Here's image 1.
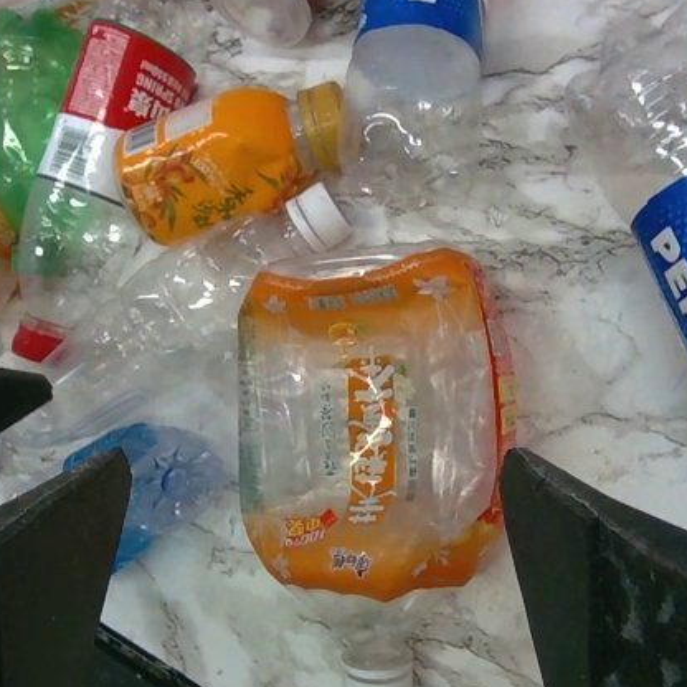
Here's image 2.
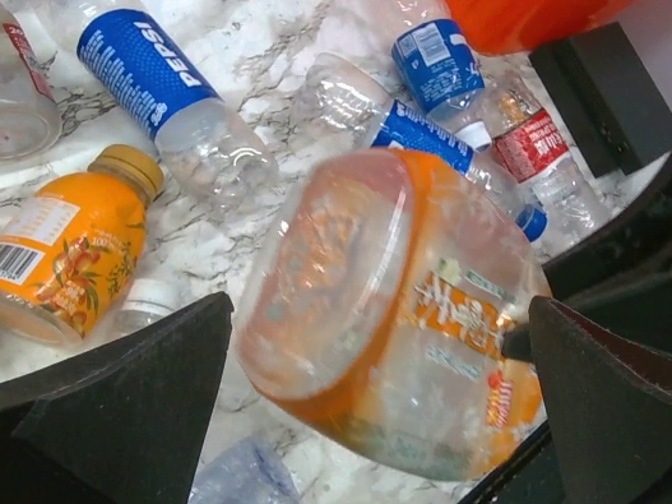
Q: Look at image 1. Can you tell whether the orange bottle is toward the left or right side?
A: left
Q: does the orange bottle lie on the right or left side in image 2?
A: left
